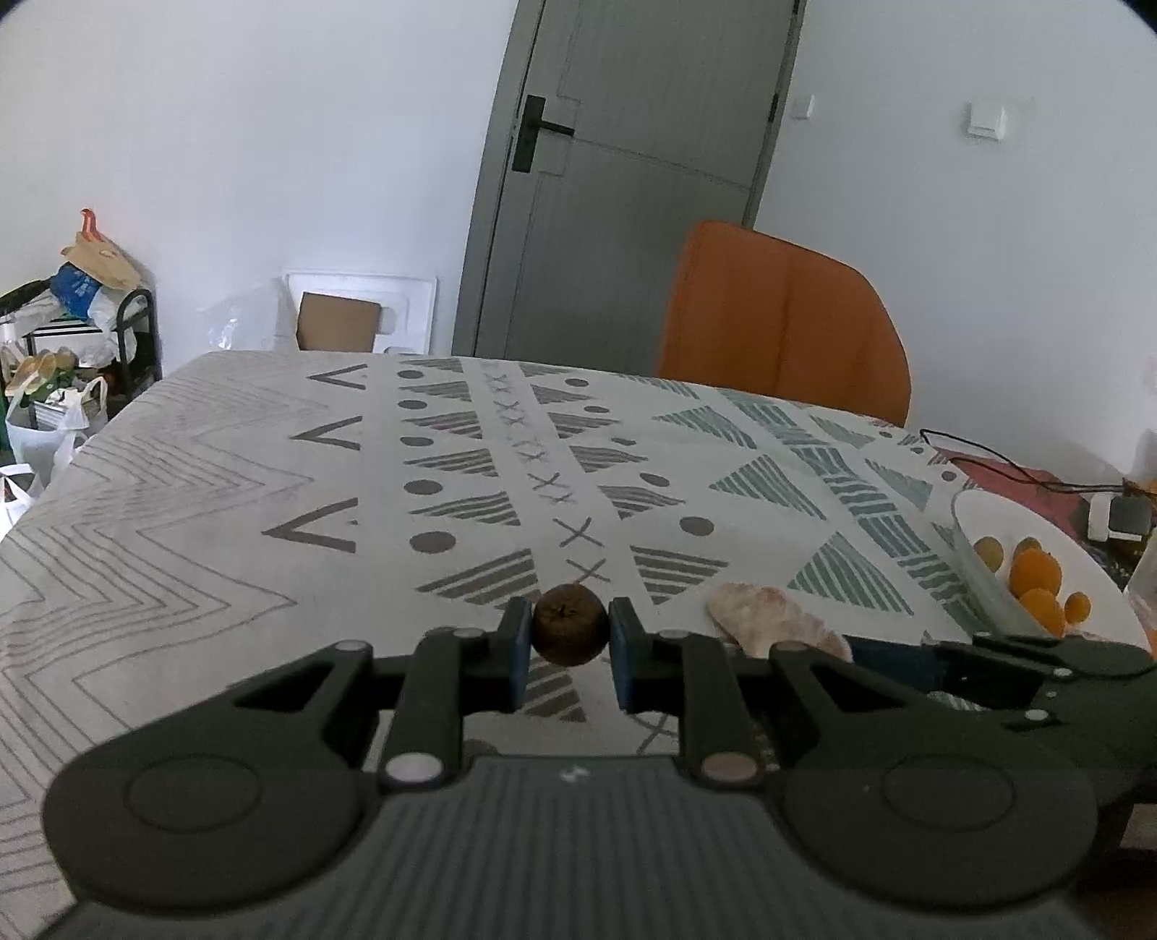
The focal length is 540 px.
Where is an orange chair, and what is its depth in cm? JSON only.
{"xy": [782, 326], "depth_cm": 75.1}
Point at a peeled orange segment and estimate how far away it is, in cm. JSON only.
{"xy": [767, 619], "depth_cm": 20.3}
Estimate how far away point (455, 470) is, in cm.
27.2
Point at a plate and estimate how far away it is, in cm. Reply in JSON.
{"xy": [970, 550], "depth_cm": 24.8}
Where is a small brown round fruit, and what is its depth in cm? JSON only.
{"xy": [570, 630], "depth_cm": 13.4}
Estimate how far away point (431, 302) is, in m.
1.479
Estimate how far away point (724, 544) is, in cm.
26.1
